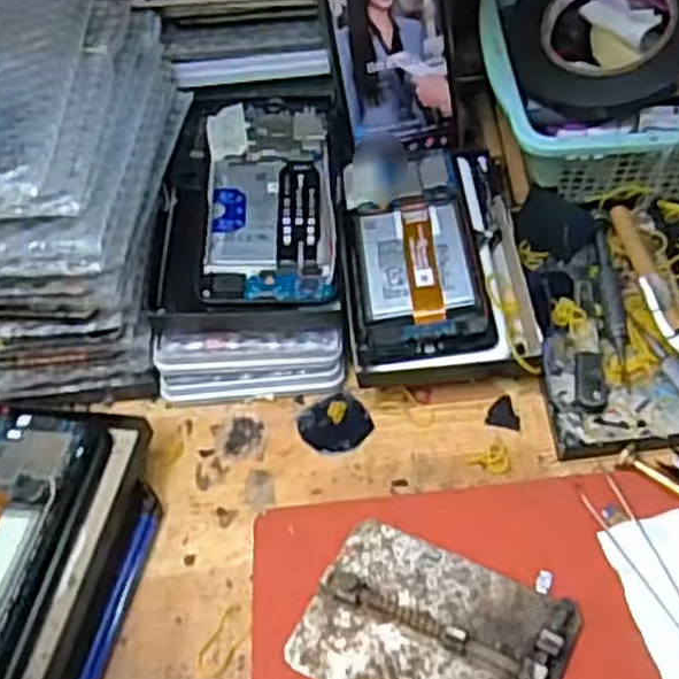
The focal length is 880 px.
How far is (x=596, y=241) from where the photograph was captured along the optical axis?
52.0 cm

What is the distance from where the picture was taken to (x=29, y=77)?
44.9 cm

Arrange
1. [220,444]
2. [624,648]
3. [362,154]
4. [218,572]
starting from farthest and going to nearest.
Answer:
[362,154] > [220,444] > [218,572] > [624,648]

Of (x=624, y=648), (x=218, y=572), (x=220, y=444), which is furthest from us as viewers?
(x=220, y=444)

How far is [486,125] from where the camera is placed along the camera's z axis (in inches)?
23.06

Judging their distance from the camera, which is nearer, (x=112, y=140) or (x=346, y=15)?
(x=112, y=140)

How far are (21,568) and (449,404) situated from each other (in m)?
0.22

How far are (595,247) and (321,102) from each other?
0.19 meters

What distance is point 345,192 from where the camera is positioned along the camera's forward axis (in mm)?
533

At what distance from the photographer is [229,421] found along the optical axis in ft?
1.60

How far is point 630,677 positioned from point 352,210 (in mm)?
297

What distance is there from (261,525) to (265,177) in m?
0.20

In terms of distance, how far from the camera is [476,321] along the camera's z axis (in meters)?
0.46

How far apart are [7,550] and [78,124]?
20.2cm

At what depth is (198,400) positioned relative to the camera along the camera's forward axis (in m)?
0.49

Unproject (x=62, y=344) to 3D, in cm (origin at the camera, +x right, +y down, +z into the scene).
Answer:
(-13.8, 0.3, 46.2)

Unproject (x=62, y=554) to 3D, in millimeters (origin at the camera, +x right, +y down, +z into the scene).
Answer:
(-127, 100, 422)

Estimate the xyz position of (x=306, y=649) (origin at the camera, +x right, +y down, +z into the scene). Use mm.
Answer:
(-15, 140, 398)

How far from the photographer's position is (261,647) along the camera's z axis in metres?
0.40

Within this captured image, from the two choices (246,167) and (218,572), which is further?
(246,167)

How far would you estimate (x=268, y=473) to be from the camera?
0.47 m

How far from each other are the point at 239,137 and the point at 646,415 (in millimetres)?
288

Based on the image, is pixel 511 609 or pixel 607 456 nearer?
pixel 511 609
